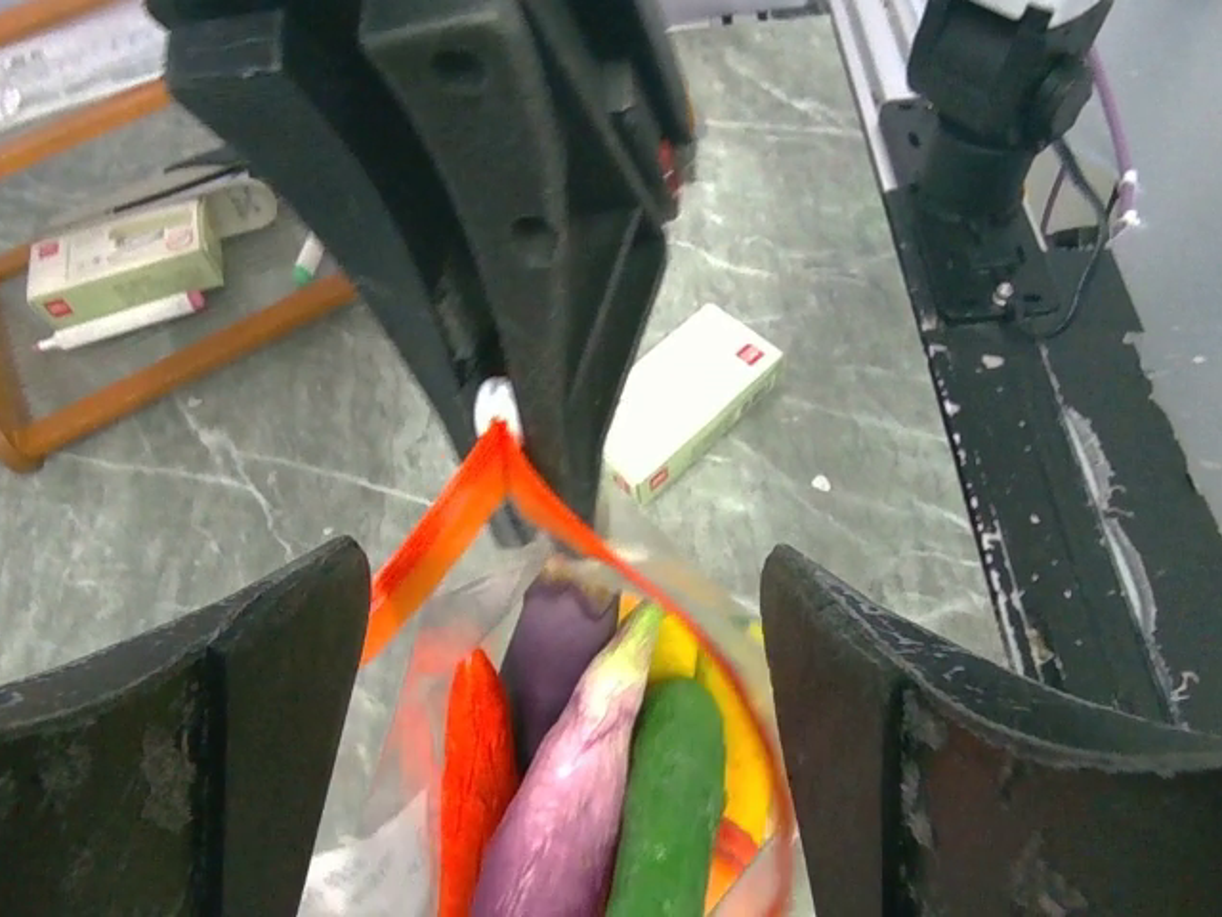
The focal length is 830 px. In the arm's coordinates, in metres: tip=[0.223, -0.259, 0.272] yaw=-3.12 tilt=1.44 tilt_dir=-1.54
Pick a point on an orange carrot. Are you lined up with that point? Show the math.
Orange carrot: pixel (482, 772)
Spot straight below the gripper: (625, 721)
Offset right in the picture: about -0.044 m
Offset up in the picture: about -0.013 m
Picture right, in the arm's axes = (cos(yaw), sin(yaw)) = (cos(-3.12), sin(-3.12)) = (-1.000, -0.022)
Picture up, in the arm's axes = (-sin(yaw), cos(yaw)) = (0.022, -1.000)
Move = offset right * picture right + offset up * picture up = -0.044 * (-1.000, -0.022) + (-0.013) * (0.022, -1.000) = (0.044, 0.014) m
New position = tip + move = (0.223, -0.259) + (0.044, 0.014) = (0.267, -0.245) m
Distance to move = sqrt(0.044^2 + 0.014^2) = 0.046 m
Lined up (within 0.02 m)? 0.046 >= 0.02, so no
